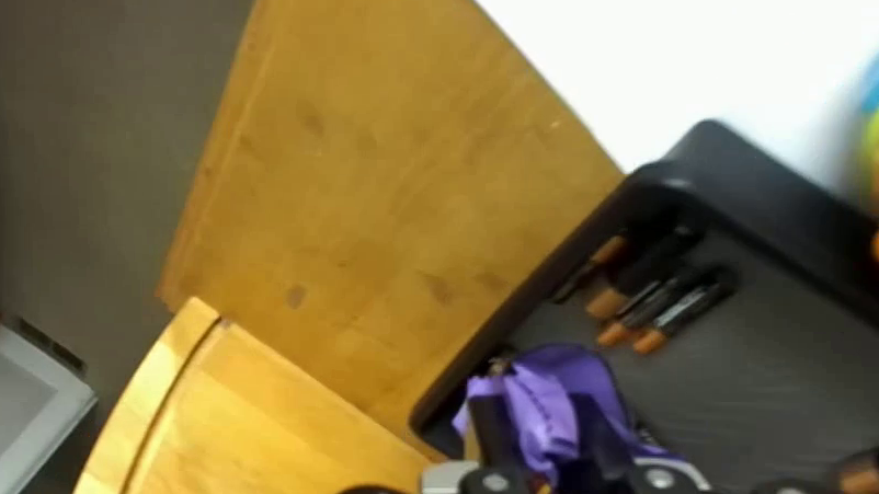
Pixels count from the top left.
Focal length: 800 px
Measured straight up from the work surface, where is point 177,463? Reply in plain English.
It's 0.082m up.
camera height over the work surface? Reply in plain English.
It's 0.203m up.
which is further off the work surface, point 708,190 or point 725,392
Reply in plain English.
It's point 708,190.
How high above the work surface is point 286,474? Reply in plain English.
Its height is 0.055m.
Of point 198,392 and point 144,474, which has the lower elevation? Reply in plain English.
Point 198,392 is lower.
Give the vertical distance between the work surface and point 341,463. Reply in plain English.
It's 0.032m up.
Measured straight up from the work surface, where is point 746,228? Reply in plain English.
It's 0.048m up.
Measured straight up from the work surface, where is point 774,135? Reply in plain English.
Its height is 0.000m.
